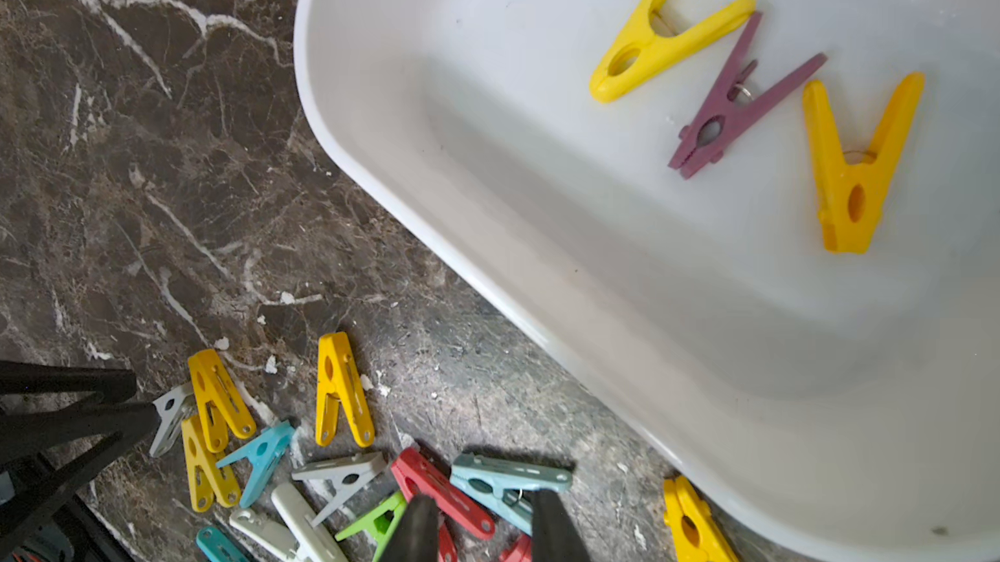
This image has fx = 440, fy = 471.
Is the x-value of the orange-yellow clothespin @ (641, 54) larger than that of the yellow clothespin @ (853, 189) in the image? No
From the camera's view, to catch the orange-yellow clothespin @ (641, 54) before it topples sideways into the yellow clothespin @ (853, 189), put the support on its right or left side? Right
